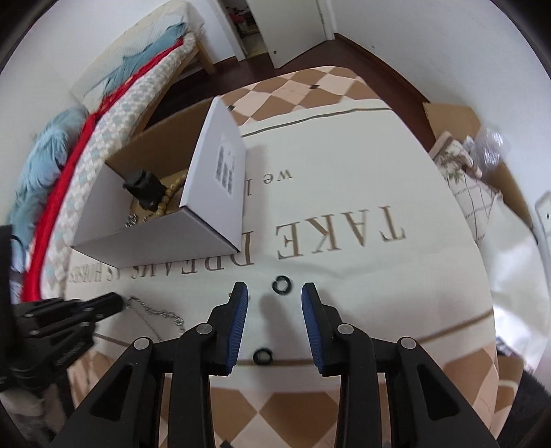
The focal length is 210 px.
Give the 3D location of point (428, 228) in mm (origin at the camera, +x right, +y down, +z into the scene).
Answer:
(116, -5, 129)

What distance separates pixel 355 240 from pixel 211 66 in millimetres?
2141

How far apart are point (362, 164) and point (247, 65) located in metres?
1.846

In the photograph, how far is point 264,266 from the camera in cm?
15.4

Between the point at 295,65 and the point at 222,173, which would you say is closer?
the point at 222,173

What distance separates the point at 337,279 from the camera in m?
0.136

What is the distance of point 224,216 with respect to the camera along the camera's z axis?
0.143 meters

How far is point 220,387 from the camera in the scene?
0.125 meters

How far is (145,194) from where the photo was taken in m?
0.180

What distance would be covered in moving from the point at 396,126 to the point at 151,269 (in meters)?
0.290

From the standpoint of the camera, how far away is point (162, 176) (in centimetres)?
23.7

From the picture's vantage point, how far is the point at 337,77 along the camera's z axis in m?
0.233

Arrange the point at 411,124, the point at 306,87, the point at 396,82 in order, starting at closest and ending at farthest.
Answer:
the point at 306,87, the point at 411,124, the point at 396,82

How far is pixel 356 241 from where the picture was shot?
142mm

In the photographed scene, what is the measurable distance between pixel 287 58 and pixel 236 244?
163.9 cm

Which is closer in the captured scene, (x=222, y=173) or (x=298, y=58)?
(x=222, y=173)

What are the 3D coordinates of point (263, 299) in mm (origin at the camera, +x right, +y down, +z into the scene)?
(-7, 46, 145)

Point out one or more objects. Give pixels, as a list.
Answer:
- cushion [465,179]
- black ring [282,285]
